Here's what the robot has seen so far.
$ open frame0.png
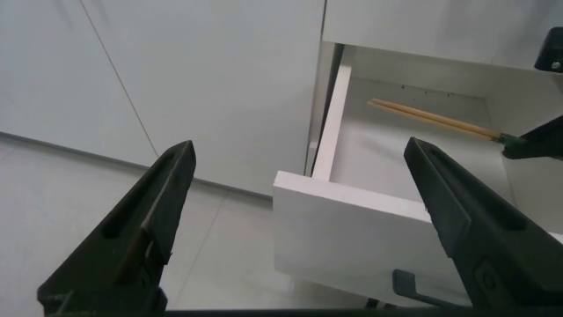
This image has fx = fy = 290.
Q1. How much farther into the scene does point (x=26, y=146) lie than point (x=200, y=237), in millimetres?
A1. Approx. 173 mm

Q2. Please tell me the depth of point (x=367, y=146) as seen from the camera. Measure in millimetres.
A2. Approx. 489 mm

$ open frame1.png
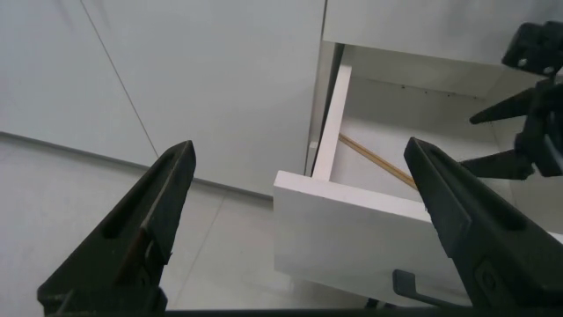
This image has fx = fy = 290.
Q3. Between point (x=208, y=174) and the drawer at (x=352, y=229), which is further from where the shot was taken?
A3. Point (x=208, y=174)

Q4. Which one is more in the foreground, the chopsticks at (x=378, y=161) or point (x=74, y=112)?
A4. The chopsticks at (x=378, y=161)

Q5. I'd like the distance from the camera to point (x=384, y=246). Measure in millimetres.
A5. Approx. 264 mm

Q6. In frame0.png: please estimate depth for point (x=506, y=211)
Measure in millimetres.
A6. Approx. 81 mm

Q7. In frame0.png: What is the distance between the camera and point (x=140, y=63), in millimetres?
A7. Approx. 473 mm

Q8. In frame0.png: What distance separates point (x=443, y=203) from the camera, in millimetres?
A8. Approx. 97 mm

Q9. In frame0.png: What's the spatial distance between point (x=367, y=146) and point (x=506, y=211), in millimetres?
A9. Approx. 420 mm

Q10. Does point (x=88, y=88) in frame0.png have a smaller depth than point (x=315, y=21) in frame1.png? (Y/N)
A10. N

